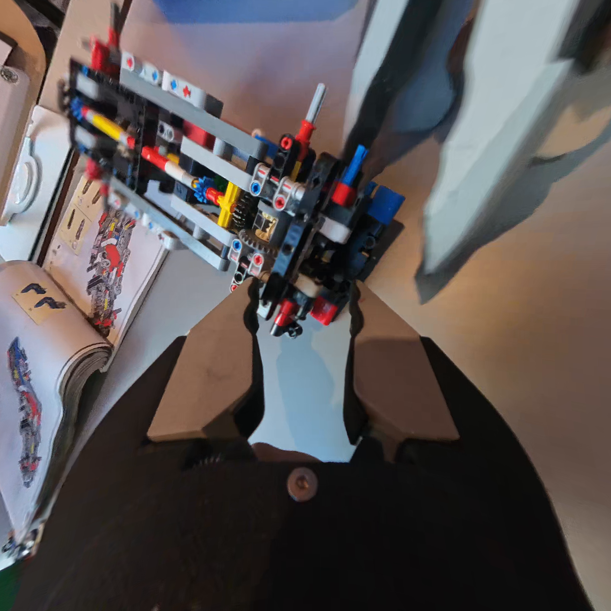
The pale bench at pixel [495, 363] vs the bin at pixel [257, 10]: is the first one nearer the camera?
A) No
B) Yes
B
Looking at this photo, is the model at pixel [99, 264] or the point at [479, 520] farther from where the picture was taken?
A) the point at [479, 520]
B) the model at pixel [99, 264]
B
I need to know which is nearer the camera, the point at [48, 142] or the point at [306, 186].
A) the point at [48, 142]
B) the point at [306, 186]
B
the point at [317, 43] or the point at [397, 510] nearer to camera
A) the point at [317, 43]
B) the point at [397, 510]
B
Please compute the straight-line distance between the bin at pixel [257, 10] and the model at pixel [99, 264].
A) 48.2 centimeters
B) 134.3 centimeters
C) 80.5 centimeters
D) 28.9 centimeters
D
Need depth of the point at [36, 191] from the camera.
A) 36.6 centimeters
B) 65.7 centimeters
A
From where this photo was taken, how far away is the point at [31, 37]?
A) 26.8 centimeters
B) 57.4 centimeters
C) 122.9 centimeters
A
